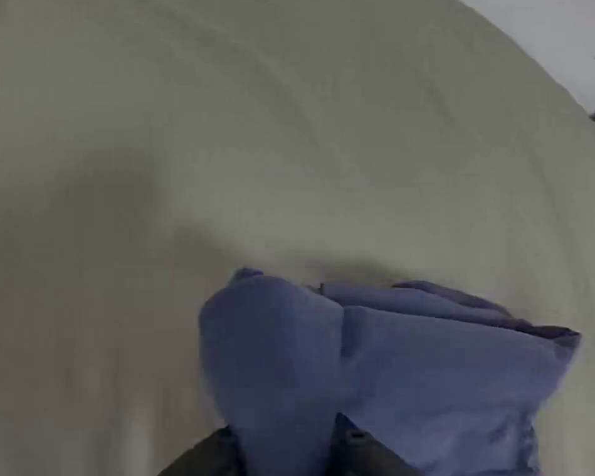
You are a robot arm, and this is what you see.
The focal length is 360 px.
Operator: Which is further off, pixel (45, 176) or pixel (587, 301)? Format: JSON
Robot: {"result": "pixel (587, 301)"}
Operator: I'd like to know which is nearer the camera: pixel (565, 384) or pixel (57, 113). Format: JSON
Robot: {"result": "pixel (57, 113)"}
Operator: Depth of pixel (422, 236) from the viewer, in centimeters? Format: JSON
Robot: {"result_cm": 22.9}
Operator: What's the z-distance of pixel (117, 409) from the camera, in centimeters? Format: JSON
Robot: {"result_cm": 11.7}
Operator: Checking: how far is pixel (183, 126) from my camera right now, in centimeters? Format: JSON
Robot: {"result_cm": 18.7}
